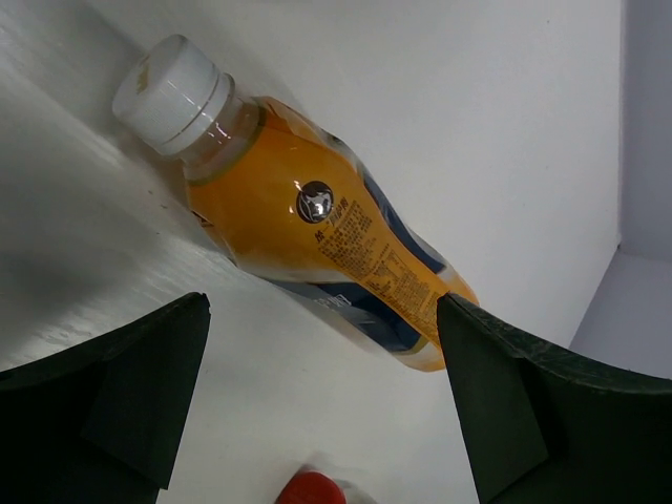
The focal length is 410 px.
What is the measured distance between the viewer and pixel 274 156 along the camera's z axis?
0.121m

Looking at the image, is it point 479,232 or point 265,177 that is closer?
point 265,177

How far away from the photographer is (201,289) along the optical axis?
0.179 metres

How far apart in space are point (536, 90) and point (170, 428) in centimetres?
37.3

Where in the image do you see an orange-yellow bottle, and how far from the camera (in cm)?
(316, 225), 12.8 cm

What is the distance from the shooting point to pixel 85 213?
139mm

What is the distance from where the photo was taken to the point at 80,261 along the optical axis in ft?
0.467

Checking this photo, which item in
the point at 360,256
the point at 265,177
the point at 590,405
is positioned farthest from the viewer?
the point at 360,256

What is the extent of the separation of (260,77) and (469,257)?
9.60 inches

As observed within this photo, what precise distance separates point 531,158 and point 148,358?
14.97 inches

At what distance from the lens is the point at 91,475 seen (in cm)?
8.1

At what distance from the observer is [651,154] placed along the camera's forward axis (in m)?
0.615

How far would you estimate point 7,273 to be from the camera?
12.9 centimetres

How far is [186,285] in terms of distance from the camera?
0.569ft

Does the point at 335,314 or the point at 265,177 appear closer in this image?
the point at 265,177

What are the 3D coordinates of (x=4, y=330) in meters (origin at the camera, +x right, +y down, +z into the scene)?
(-0.109, 0.024, 0.132)

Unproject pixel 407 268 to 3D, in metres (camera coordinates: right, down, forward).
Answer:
(0.029, 0.004, 0.174)

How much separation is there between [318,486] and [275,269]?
0.180 m
